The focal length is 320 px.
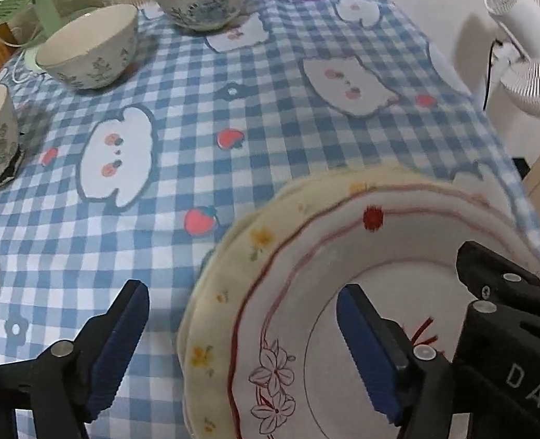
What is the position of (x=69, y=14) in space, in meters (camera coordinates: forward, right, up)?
(0.414, -0.365, 0.379)

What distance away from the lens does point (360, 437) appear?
0.136m

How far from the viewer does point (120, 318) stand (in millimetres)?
86

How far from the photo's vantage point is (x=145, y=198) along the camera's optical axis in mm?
231

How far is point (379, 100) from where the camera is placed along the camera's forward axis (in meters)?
0.272

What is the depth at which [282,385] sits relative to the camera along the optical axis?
0.137 metres

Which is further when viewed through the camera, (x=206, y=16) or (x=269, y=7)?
(x=269, y=7)

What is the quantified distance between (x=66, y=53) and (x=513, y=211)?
0.486 m

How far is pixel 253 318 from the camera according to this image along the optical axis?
144 millimetres

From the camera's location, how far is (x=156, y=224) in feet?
0.718

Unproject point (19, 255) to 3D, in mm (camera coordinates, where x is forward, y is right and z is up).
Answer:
(208, -210, -34)

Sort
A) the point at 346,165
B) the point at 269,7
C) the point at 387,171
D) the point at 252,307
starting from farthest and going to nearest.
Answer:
the point at 269,7 > the point at 346,165 > the point at 387,171 > the point at 252,307

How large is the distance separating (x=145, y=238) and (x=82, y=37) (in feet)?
0.919

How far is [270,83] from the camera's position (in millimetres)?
287

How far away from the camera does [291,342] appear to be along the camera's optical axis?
14.5 centimetres

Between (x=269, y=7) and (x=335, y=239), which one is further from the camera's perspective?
(x=269, y=7)

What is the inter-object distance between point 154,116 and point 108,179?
77mm

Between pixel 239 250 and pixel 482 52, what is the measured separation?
837 millimetres

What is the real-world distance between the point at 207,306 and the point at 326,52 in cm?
29.3

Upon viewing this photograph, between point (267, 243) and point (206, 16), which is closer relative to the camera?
point (267, 243)

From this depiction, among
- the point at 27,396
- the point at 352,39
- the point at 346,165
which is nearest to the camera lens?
the point at 27,396

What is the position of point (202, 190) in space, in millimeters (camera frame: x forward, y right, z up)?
(232, -50, 21)

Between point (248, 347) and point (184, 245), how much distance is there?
9.6cm
